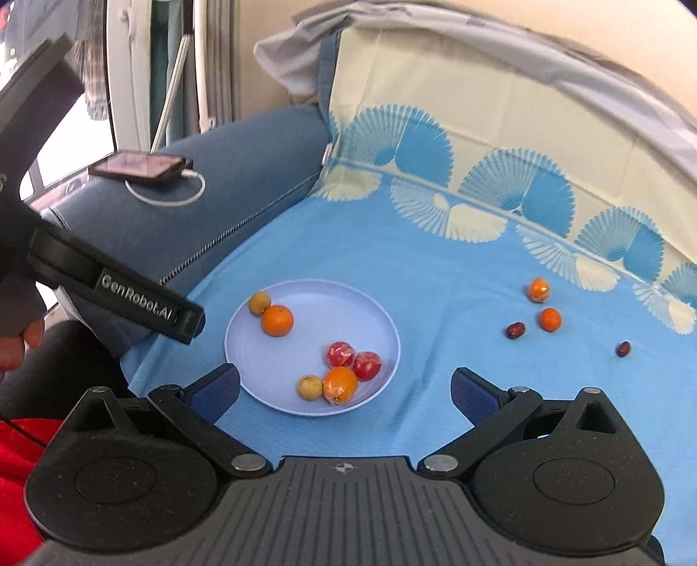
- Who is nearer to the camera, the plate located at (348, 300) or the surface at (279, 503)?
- The surface at (279, 503)
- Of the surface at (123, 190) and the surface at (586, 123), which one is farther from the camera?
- The surface at (586, 123)
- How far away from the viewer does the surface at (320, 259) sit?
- 51 centimetres
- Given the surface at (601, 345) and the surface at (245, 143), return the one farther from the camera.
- The surface at (245, 143)
